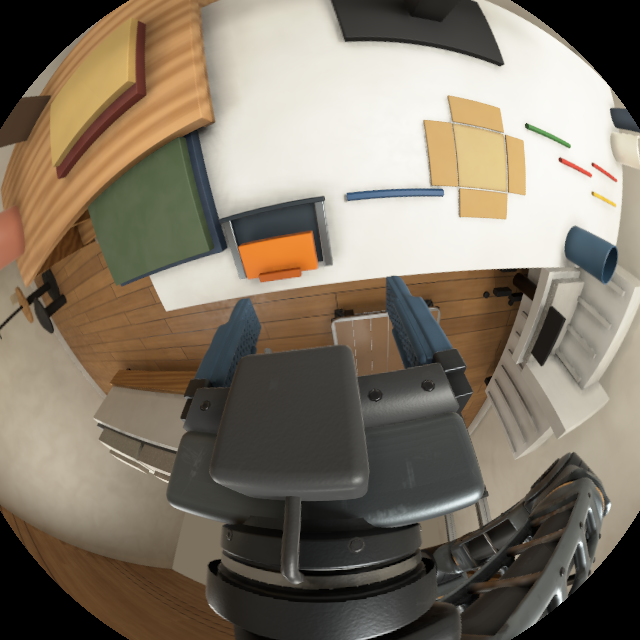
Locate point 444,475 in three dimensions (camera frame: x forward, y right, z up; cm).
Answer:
(4.1, 3.1, -3.9)

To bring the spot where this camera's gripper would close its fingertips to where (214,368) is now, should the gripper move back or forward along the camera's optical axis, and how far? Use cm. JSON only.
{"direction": "back", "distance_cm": 5.6}

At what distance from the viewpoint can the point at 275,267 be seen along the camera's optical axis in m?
0.301

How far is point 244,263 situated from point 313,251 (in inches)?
3.92

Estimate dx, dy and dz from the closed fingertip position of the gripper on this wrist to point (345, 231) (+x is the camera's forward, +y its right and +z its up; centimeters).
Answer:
(14.4, 3.7, 11.4)

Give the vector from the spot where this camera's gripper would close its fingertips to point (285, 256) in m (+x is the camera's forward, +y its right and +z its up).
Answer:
(0.134, -0.046, 0.073)

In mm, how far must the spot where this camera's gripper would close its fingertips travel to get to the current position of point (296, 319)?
1121

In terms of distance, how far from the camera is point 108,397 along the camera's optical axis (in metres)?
1.372

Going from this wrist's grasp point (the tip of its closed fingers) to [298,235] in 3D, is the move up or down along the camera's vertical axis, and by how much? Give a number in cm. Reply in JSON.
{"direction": "up", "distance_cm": 9.7}

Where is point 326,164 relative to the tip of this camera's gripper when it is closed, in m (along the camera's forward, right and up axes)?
(0.090, 0.009, 0.194)

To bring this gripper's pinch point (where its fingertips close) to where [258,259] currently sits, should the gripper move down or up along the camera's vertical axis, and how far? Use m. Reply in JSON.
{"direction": "up", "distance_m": 0.072}

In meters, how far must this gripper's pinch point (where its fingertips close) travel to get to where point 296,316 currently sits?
1.110

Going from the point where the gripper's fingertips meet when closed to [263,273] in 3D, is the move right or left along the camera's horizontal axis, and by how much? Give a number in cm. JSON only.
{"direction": "left", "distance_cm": 7.8}

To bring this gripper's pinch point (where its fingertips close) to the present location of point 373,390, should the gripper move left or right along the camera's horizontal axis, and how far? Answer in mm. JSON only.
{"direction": "right", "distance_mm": 18}

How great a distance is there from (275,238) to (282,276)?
53 millimetres

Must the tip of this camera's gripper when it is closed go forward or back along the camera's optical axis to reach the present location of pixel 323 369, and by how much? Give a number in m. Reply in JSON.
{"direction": "back", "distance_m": 0.107}

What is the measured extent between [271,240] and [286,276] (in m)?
0.053

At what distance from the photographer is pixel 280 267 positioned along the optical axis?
11.84 inches

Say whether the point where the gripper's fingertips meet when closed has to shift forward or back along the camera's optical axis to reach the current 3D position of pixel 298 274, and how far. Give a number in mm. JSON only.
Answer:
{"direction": "forward", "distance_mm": 137}

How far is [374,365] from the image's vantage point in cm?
125.8
